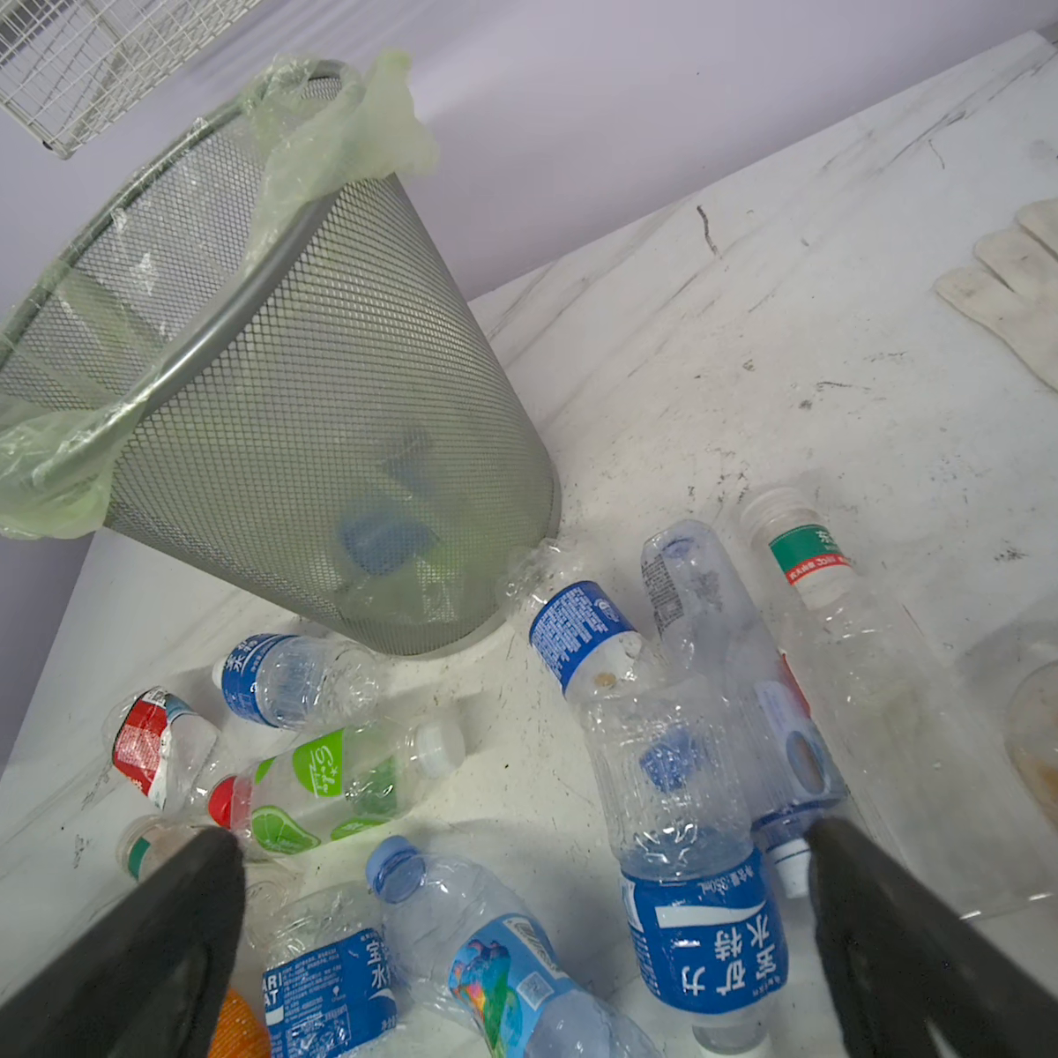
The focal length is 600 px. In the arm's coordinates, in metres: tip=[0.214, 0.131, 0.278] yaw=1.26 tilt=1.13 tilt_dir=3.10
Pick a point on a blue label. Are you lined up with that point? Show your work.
Blue label: at (706, 923)
Spot straight below the gripper: (750, 901)
Offset right in the image ~ -0.017 m
Offset up in the image ~ -0.006 m
Image right, in the arm's axes = (cos(yaw), sin(yaw)) = (cos(1.26), sin(1.26)) = (0.306, 0.952)
Image up, in the arm's axes = (-sin(yaw), cos(yaw)) = (-0.952, 0.306)
Move = offset right * image right + offset up * image up = -0.017 * (0.306, 0.952) + (-0.006) * (-0.952, 0.306) = (0.001, -0.018) m
Goal = tip + move = (0.214, 0.131) + (0.001, -0.018) = (0.215, 0.113) m
Length of the move = sqrt(0.001**2 + (-0.018)**2) = 0.018 m
Lined up (within 0.02 m)? 0.018 < 0.02, so yes
